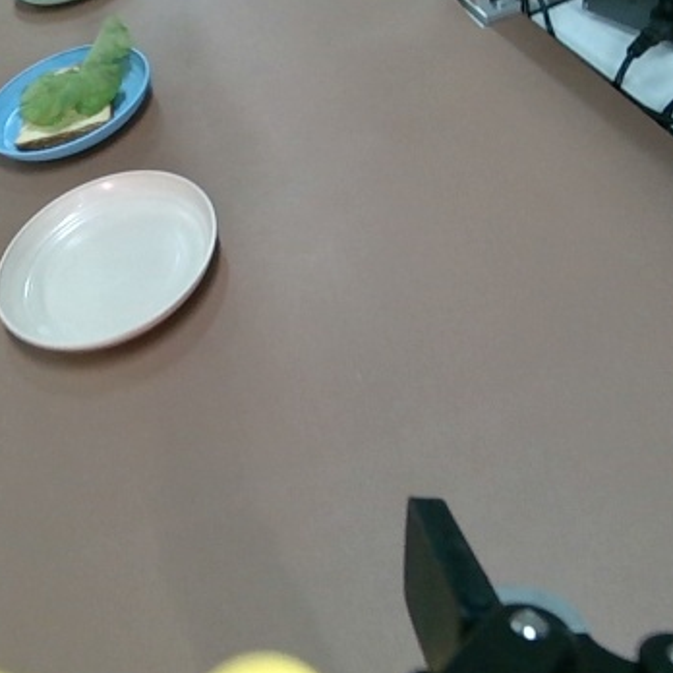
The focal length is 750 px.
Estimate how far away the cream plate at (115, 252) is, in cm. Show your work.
Physical size ≈ 19.6 cm
Edge pixels: (1, 314), (212, 209)
Size in the image = sqrt((212 - 1)^2 + (314 - 209)^2) = 236 px
Depth = focal length * physical size / size in the image = 750 * 19.6 / 236 = 62.3 cm
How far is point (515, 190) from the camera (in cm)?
59.5
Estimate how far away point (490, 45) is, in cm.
73.6
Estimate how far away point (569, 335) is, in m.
0.493
